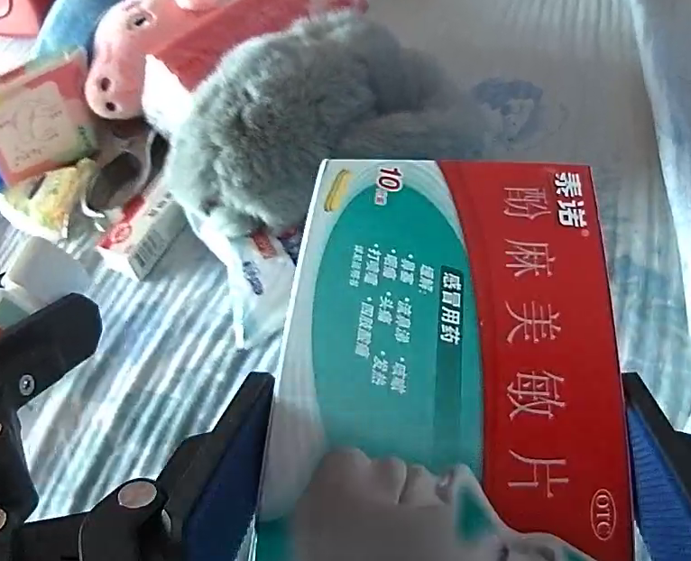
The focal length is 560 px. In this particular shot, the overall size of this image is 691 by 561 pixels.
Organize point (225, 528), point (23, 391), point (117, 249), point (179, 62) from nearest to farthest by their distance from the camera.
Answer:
point (225, 528) < point (23, 391) < point (179, 62) < point (117, 249)

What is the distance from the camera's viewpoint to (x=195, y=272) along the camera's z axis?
0.861 ft

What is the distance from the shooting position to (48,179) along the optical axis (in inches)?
12.09

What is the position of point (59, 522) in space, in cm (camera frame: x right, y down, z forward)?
(-4.8, 4.0, 7.7)

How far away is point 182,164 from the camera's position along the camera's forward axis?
8.33 inches

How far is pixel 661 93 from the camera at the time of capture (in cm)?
24.1

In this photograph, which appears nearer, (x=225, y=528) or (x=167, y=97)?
(x=225, y=528)

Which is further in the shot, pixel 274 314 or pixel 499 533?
pixel 274 314

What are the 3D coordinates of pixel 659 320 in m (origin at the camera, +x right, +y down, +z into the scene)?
(0.122, 0.018, 0.193)

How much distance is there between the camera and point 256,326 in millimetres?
209

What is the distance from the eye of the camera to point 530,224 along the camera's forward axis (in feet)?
0.377

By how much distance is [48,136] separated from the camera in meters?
0.314

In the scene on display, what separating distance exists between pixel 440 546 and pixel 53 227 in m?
0.292

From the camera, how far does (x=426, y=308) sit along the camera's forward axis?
0.109m

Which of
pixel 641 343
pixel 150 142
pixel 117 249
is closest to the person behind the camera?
pixel 641 343

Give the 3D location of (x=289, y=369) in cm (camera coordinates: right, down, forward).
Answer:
(-1.1, 1.7, 10.8)

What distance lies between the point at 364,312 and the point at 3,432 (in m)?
0.076

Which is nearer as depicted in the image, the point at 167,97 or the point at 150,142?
the point at 167,97

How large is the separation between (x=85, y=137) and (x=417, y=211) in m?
0.287

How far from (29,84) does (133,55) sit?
3.02 inches

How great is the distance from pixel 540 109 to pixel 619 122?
0.044 m

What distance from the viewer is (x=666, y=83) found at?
0.246 metres
